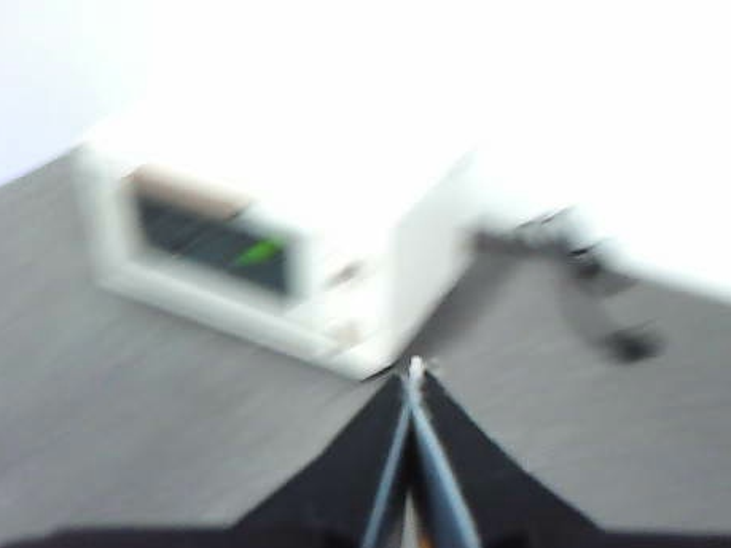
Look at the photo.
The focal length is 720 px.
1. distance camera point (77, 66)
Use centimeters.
120.4 cm
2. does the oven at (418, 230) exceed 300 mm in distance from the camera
yep
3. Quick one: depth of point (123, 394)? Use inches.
28.9 in
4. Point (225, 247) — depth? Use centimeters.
73.8 cm
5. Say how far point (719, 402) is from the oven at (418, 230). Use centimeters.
35.3 cm
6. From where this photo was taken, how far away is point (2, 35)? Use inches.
49.5 in
